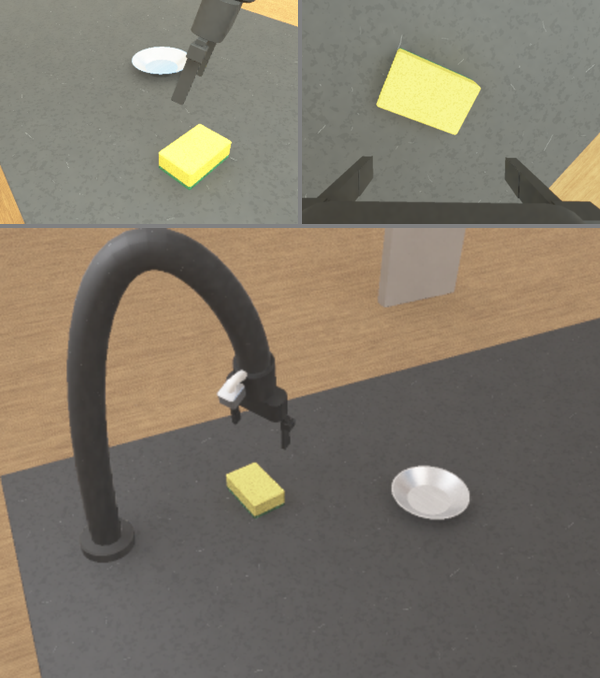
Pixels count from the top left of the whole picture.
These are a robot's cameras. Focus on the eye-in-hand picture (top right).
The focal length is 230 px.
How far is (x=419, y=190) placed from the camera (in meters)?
0.34

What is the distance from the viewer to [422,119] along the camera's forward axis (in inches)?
10.31

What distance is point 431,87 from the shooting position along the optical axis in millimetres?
249

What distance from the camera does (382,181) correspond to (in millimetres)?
324

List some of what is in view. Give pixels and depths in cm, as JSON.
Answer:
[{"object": "sponge", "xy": [427, 92], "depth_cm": 25.1}]

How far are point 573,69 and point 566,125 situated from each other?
0.08 metres

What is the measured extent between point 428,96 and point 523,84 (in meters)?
0.13

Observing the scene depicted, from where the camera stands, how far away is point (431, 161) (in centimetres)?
32.6

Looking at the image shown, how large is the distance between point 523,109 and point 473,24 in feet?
0.43

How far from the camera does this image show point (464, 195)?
36.0cm

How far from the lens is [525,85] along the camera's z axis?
30.8 cm

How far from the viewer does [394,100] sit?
0.25m

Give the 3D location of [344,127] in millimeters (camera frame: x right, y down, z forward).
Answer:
(-134, 20, 284)

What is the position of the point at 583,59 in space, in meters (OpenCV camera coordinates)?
(0.169, -0.068, 0.309)
